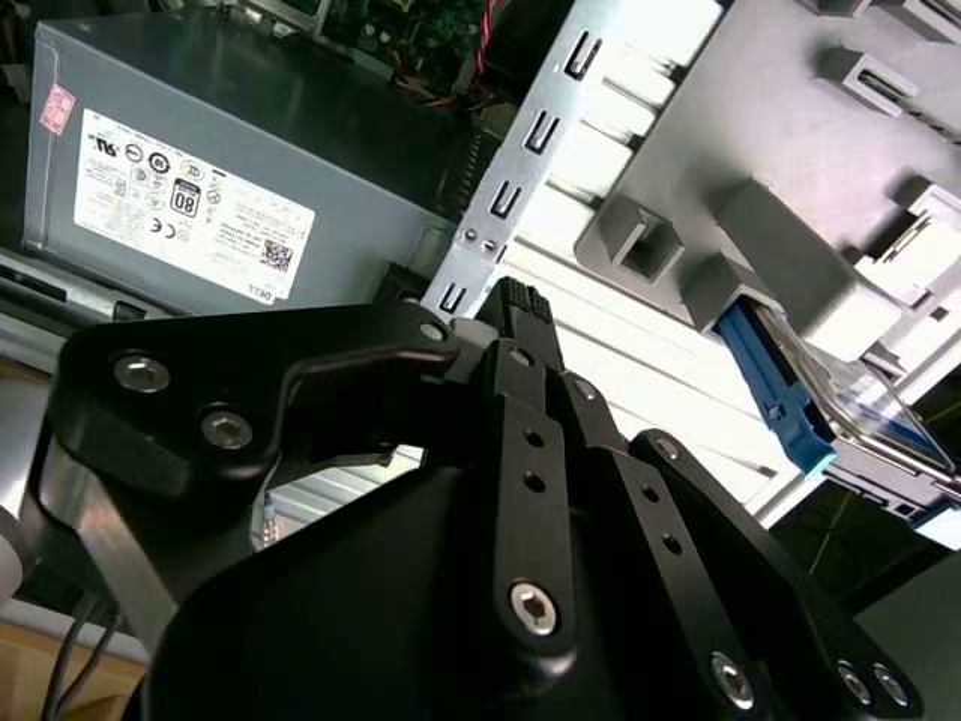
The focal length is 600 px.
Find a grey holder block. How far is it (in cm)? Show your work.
Position in the image: (846, 66)
Edges: (826, 53), (896, 99)
Apparent span = sqrt((896 - 826)**2 + (99 - 53)**2) = 84 px
Actual span ~ 4.1 cm
Distance from the camera = focal length * actual span / apparent span = 600 * 4.1 / 84 = 29.3 cm
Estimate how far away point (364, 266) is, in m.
0.21
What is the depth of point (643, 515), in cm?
8.8
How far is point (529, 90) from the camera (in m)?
0.16
